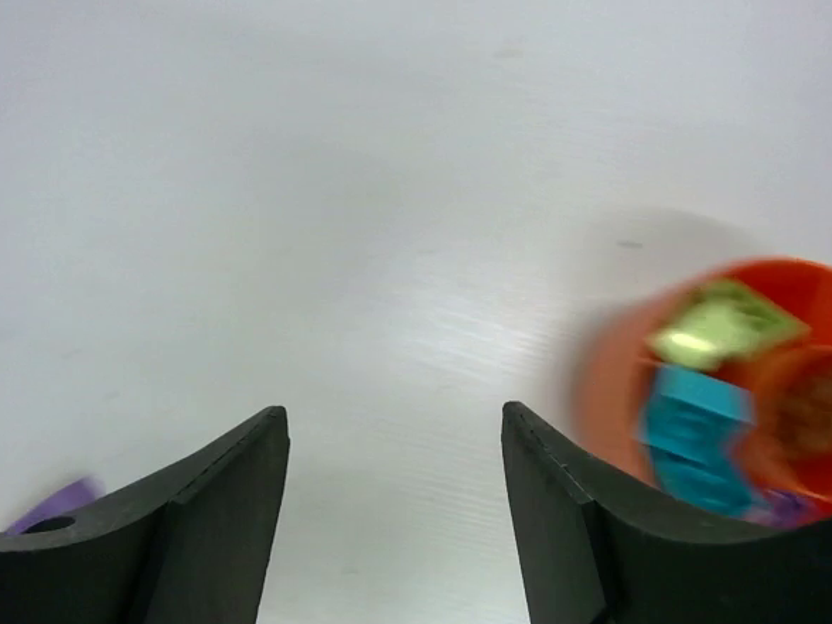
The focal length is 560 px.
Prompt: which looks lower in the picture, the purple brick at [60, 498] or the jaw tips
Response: the purple brick at [60, 498]

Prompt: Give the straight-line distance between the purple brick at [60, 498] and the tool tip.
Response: about 26 cm

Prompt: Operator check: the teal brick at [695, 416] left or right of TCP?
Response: right

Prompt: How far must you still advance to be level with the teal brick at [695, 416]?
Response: about 4 cm

